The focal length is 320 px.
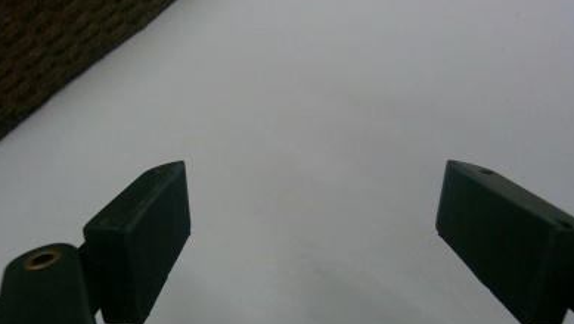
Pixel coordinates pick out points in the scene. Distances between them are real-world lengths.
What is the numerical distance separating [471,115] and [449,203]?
137 mm

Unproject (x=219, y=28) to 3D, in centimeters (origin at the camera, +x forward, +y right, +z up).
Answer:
(30.8, -6.5, 12.8)

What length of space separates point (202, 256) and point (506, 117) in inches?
8.12

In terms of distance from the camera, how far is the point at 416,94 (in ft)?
0.730

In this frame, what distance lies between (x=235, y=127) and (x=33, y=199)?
0.546ft

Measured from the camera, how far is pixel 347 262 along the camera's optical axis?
17.4 cm

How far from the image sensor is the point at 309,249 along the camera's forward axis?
0.182 meters

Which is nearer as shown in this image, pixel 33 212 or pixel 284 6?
pixel 33 212

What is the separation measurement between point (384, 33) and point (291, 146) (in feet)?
0.414

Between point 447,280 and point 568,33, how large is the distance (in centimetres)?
19.9

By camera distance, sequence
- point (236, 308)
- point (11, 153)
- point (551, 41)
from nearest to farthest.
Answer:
point (236, 308)
point (551, 41)
point (11, 153)

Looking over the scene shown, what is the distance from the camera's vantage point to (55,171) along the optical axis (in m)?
0.253

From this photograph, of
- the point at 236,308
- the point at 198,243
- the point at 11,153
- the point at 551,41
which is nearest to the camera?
the point at 236,308

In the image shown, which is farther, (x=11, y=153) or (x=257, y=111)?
(x=11, y=153)

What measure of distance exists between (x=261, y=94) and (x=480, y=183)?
0.191 m

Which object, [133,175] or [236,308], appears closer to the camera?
[236,308]

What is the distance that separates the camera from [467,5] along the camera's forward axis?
10.15 inches

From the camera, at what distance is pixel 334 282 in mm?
170

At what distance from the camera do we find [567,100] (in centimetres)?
19.9

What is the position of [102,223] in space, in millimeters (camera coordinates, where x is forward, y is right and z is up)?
(66, -39, -13)

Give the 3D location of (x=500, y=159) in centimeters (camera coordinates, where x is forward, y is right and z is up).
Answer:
(18.7, 12.5, 0.1)

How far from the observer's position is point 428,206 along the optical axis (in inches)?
7.15

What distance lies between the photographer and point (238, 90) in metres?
0.259
